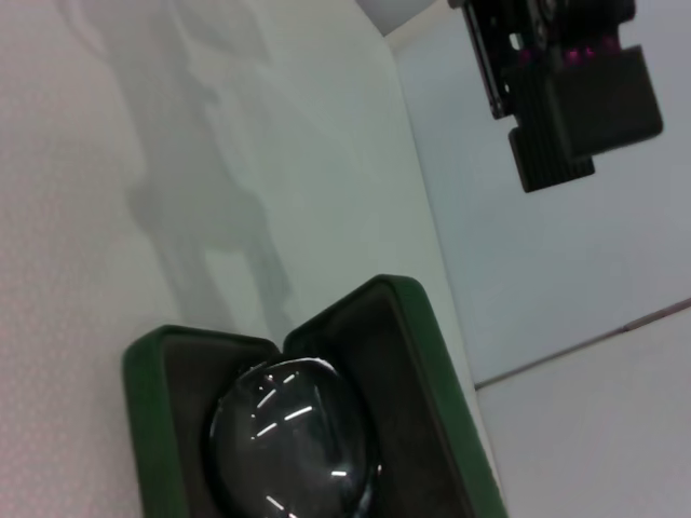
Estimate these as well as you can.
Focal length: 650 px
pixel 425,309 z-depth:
219 millimetres
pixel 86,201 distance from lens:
220 millimetres
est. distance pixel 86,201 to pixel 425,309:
119 millimetres
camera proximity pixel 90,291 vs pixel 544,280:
pixel 90,291
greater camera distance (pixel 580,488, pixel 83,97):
pixel 580,488
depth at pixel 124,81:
265 millimetres
